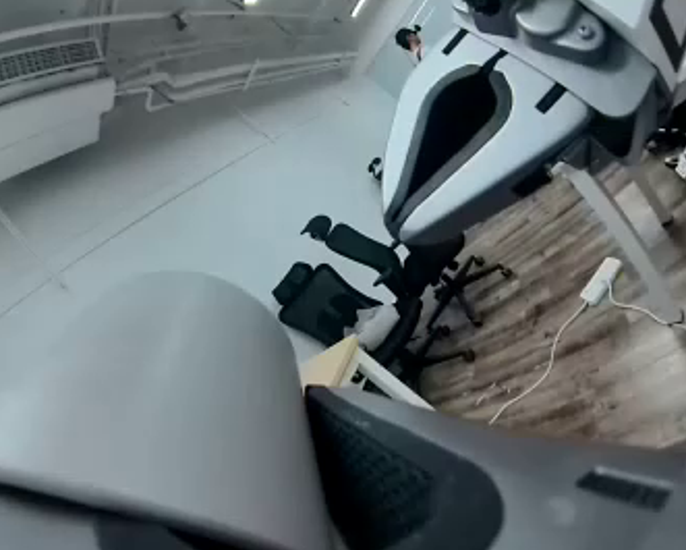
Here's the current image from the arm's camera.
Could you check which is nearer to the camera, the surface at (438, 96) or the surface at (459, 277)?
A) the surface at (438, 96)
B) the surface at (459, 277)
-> A
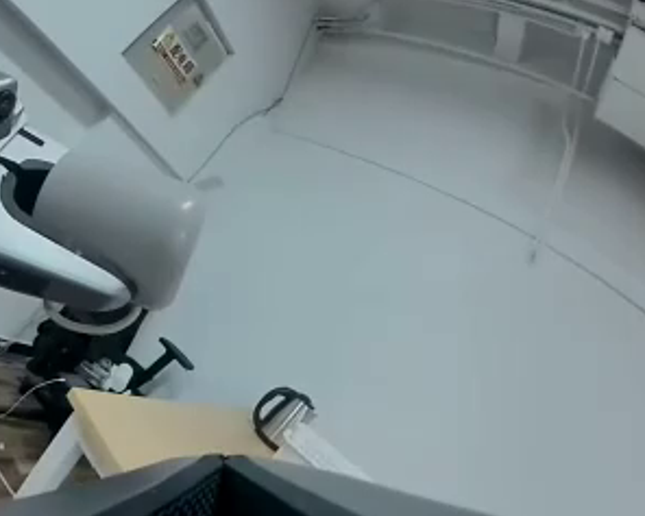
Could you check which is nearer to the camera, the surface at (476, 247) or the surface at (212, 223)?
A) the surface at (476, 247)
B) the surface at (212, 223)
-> A
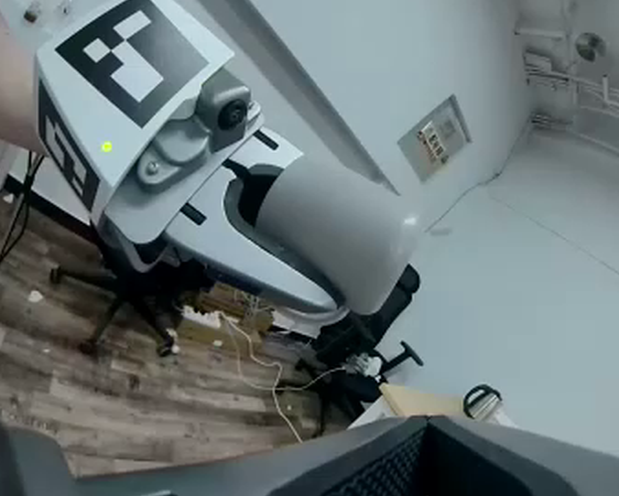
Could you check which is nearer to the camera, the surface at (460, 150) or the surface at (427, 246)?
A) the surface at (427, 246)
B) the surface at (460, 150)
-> B
